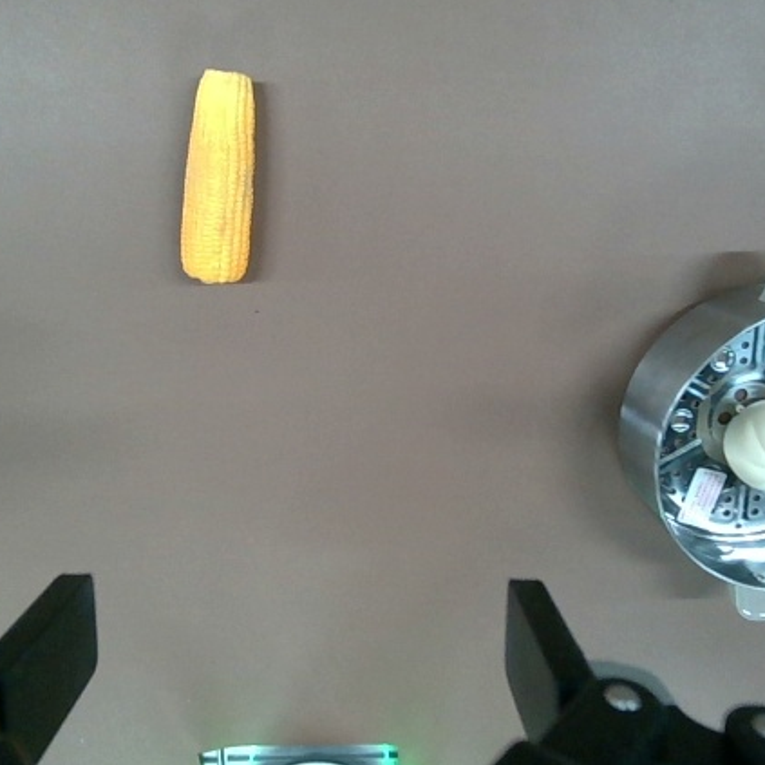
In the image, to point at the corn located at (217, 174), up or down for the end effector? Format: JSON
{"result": "up"}
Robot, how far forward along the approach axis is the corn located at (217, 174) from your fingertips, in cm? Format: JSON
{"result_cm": 36.3}
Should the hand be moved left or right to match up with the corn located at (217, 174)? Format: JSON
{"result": "left"}
